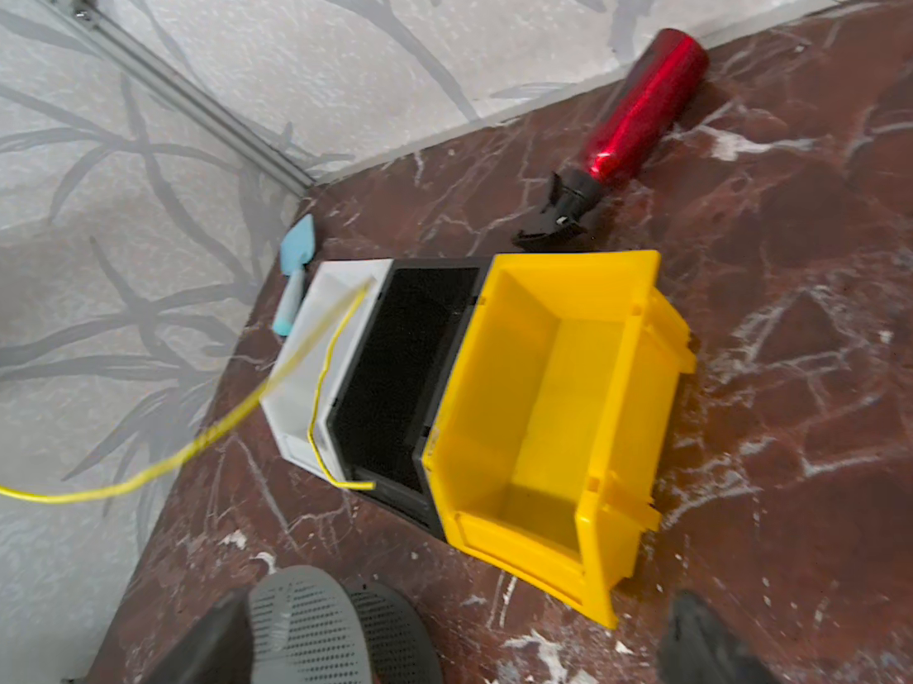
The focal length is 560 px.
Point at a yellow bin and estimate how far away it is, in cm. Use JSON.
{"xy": [544, 447], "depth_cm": 38.4}
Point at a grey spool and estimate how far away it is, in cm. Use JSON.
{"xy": [330, 633], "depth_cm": 35.4}
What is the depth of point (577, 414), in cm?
37.8
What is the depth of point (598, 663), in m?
0.305
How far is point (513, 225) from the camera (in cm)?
52.2
